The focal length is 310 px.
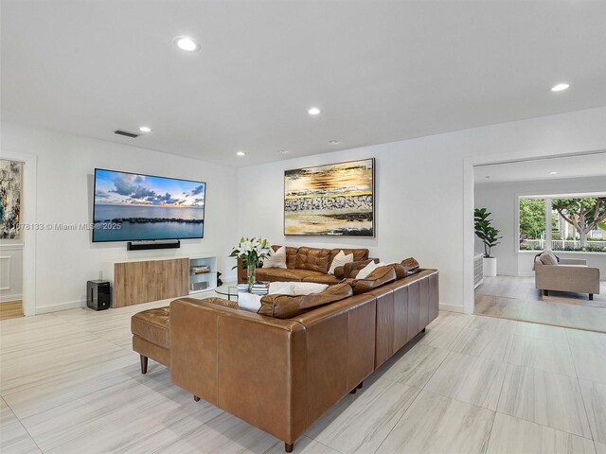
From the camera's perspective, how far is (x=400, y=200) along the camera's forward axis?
5078mm

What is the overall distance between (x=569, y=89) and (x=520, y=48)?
124 cm

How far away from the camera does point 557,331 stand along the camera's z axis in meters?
3.79

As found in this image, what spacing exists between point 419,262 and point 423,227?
21.7 inches

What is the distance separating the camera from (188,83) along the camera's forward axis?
3049 mm

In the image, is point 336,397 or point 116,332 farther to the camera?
point 116,332

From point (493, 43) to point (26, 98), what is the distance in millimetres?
4586

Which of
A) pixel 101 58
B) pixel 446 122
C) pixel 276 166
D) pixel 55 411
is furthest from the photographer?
pixel 276 166

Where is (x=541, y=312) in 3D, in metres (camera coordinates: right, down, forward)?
(3.54, 1.27, 4.65)

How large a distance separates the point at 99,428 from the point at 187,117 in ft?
11.1

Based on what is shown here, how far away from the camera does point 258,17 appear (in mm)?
2078

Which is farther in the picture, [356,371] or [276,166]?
[276,166]

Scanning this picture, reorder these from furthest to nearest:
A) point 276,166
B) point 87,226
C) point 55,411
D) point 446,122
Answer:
1. point 276,166
2. point 87,226
3. point 446,122
4. point 55,411

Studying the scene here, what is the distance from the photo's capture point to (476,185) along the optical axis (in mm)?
8852

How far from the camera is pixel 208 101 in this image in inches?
137

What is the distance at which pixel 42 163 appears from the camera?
14.7ft

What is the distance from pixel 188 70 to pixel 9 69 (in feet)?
5.17

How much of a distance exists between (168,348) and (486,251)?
8706 millimetres

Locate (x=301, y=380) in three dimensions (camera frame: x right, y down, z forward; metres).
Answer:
(-0.01, 0.82, 1.66)

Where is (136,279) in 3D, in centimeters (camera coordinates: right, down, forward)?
(-270, 85, 508)

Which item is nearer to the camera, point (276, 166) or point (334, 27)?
point (334, 27)

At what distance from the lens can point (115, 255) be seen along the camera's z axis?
17.3 feet

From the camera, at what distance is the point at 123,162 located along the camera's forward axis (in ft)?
17.6
